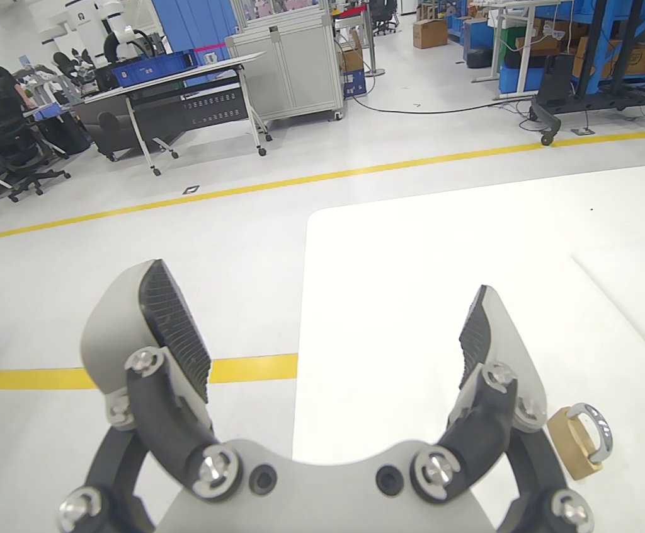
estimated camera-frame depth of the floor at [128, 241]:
6.3 ft
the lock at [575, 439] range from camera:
0.6 ft
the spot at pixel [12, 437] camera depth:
3.5 ft
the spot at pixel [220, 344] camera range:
4.0 ft
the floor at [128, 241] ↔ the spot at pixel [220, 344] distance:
3.9 ft
